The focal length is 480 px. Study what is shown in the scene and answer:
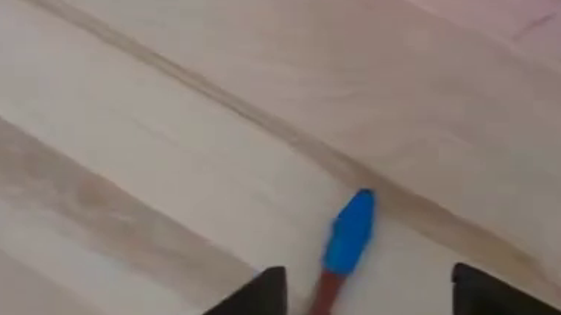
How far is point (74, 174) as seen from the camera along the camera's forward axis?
6.58 inches

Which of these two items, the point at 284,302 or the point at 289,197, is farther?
the point at 289,197

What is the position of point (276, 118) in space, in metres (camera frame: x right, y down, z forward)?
(-0.001, -0.011, 0.143)

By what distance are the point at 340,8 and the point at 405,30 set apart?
19 mm

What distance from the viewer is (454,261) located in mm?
129

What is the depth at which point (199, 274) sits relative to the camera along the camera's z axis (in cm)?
15.5

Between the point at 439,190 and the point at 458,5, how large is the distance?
4.9 cm

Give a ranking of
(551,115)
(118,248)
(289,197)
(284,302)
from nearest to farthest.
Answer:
(284,302) → (551,115) → (289,197) → (118,248)

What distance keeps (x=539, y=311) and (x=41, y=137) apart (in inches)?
6.28

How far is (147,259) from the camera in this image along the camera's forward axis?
161 mm

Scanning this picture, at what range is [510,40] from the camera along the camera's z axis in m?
0.120

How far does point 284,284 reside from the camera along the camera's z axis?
0.099 meters

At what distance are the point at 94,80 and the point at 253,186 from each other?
63 mm

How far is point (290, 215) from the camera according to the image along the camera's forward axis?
143 mm

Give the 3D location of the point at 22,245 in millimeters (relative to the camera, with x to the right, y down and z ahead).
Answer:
(-92, 32, 177)

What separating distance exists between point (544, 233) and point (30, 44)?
6.67 inches

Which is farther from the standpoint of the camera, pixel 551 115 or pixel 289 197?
pixel 289 197

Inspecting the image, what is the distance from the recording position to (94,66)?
161 millimetres

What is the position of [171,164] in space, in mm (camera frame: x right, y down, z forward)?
(-34, 2, 155)

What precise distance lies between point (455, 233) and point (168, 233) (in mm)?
90

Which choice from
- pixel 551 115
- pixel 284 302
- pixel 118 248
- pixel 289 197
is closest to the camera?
pixel 284 302

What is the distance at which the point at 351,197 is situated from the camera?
0.447ft

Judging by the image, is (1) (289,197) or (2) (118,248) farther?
(2) (118,248)
